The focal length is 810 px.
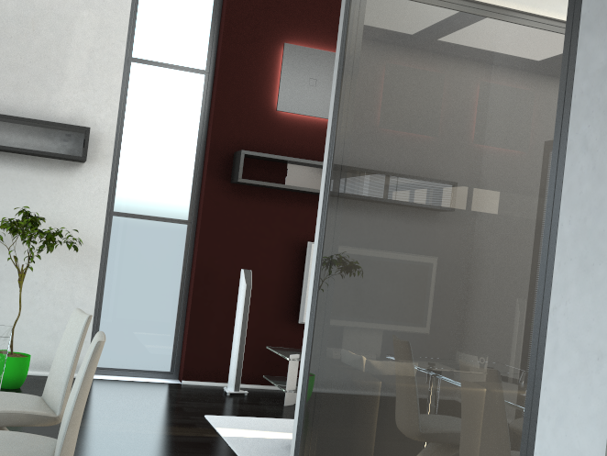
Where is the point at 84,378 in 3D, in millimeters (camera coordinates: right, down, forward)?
(-876, 602, 3242)

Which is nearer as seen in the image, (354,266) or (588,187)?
(588,187)

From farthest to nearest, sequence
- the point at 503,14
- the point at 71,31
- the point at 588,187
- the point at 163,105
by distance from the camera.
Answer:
the point at 163,105 > the point at 71,31 > the point at 503,14 > the point at 588,187

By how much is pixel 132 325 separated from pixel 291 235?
179 cm

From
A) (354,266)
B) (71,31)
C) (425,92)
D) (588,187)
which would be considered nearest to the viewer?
(588,187)

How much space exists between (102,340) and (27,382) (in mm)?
4151

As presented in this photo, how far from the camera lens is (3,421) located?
390 centimetres

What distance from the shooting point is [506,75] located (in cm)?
233

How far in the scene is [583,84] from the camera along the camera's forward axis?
6.51 feet

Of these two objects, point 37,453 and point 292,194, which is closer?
point 37,453

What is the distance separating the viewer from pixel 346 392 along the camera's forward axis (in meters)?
3.17

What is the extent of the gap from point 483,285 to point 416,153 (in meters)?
0.67

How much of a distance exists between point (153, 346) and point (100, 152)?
195 cm

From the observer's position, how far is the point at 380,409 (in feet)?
9.38

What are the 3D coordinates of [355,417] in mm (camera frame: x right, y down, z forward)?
(195, 710, 3063)

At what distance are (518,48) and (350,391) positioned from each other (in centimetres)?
147

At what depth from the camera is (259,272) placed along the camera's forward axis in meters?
8.05

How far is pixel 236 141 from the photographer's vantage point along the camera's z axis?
26.1 ft

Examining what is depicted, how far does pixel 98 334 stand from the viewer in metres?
3.51

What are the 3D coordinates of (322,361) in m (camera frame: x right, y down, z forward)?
(0.08, 0.57, 3.46)

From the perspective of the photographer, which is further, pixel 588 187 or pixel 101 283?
pixel 101 283

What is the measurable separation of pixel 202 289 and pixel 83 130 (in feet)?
6.15

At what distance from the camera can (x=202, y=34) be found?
26.4ft
